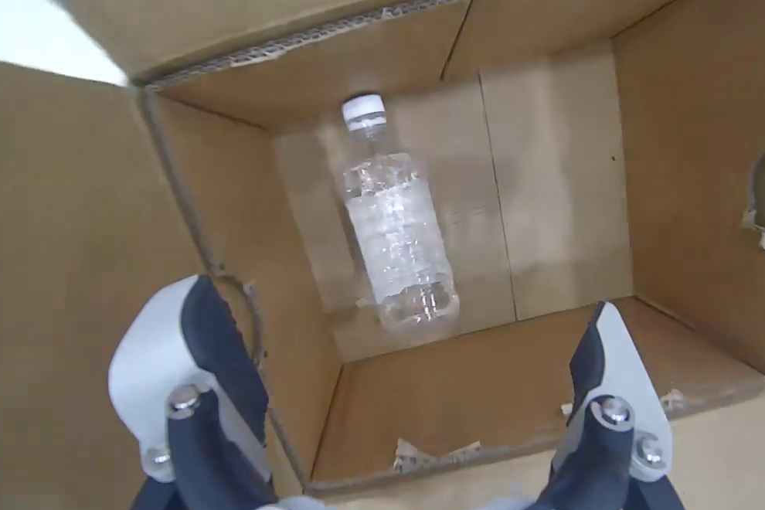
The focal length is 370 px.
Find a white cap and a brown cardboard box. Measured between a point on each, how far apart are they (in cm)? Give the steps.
White cap: pixel (366, 104), depth ~ 25.4 cm
Brown cardboard box: pixel (589, 62), depth ~ 29.0 cm
Offset in the image plane ~ 18.4 cm
Depth offset = 29.0 - 25.4 = 3.6 cm
Distance = sqrt(offset in the image plane**2 + depth offset**2) = sqrt(18.4**2 + 3.6**2) = 18.7 cm
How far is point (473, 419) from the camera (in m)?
0.242
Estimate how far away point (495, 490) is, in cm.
20.7
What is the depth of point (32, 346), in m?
0.094
